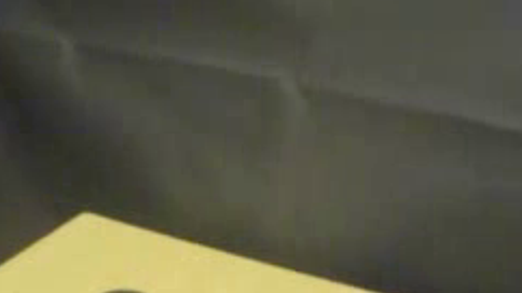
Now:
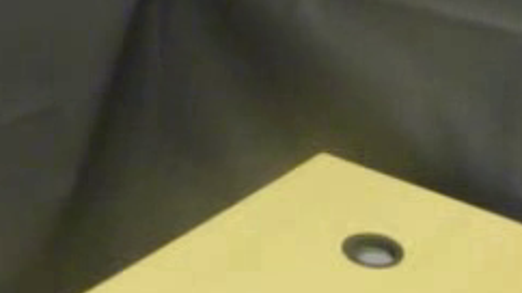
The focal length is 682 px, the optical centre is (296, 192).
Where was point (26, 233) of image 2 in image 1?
out of view
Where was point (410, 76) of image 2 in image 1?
[166, 127]
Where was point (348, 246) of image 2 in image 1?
out of view
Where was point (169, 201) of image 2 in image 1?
out of view
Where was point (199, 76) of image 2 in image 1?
out of view
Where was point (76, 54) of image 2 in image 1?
out of view
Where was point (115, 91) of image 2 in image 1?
out of view
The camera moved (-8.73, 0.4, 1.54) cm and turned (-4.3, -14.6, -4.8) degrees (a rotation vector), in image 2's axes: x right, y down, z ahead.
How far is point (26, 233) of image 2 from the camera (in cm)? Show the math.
Same point in image 1: out of view, so can't triangulate
Estimated depth: about 101.7 cm
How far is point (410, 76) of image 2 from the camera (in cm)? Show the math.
Same point in image 1: (166, 127)
Lens distortion: too large to triangulate
Estimated depth: about 93.6 cm
